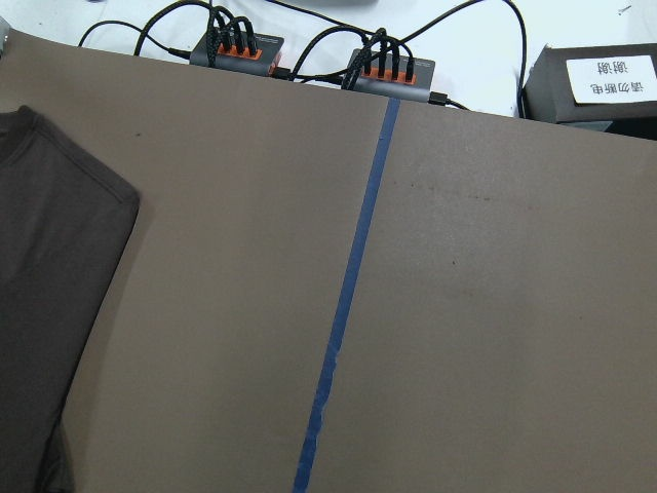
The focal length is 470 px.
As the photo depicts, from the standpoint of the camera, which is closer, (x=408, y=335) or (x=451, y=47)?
(x=408, y=335)

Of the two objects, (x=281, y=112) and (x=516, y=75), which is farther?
(x=516, y=75)

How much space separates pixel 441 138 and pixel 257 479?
0.996 feet

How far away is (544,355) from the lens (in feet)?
1.143

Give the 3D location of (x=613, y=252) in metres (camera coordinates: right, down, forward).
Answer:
(0.219, 0.006, 0.366)

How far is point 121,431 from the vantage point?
1.162 feet

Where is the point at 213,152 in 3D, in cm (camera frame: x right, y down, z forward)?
(-10.2, -8.1, 41.5)

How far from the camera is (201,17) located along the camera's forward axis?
0.577m

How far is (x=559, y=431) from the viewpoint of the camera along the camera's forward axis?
1.093ft

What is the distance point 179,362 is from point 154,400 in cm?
3.2

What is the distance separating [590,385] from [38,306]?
0.431 m

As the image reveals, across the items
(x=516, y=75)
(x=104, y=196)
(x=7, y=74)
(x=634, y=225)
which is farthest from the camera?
(x=516, y=75)

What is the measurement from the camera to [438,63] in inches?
21.27

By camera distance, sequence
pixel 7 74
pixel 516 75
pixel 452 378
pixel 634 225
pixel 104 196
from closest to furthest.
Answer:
pixel 452 378 → pixel 634 225 → pixel 104 196 → pixel 7 74 → pixel 516 75

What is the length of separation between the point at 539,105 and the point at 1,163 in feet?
1.691

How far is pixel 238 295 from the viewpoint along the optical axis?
0.377m

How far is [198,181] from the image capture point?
408mm

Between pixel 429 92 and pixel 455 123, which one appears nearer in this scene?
pixel 455 123

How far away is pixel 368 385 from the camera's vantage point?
1.150ft

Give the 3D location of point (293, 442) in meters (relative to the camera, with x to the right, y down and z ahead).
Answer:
(-0.027, 0.143, 0.343)

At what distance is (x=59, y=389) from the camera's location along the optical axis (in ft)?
1.198

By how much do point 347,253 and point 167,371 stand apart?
166mm

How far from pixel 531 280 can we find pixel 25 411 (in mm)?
399
